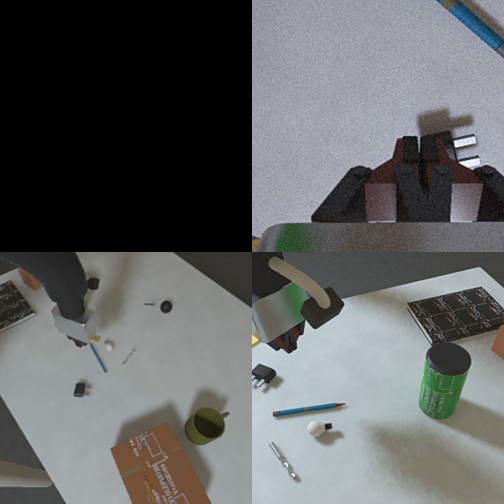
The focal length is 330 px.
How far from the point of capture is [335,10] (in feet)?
0.71

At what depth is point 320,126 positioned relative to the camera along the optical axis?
267mm

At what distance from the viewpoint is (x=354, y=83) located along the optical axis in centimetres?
24.4

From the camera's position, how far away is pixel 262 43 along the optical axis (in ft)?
0.76

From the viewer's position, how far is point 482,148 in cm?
26.9

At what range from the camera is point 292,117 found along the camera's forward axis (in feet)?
0.87

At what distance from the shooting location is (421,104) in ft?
0.82
